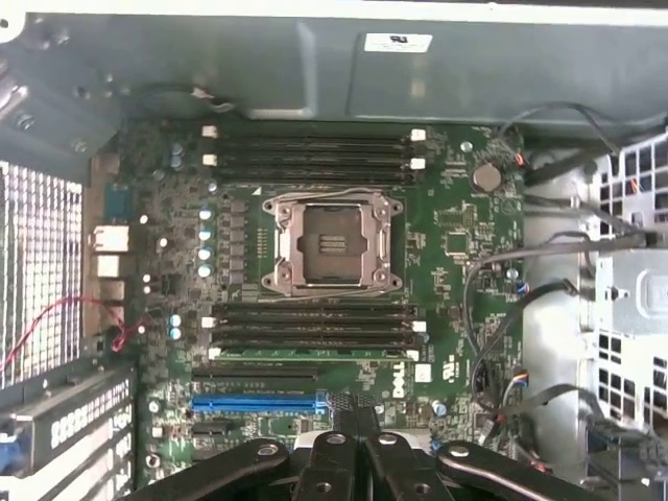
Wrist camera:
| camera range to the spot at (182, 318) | 304 mm. |
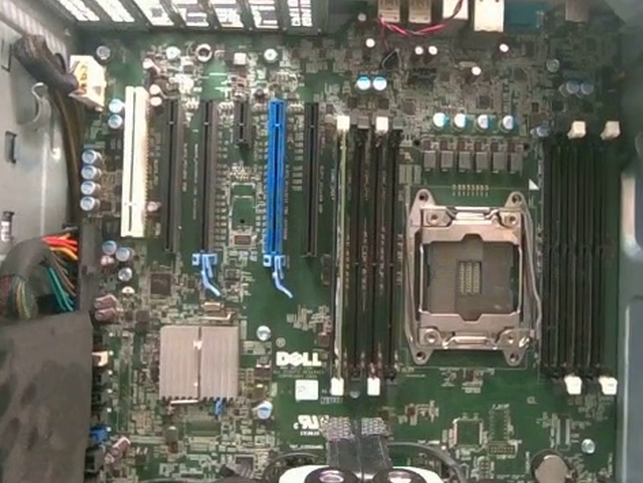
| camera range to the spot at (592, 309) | 320 mm. |
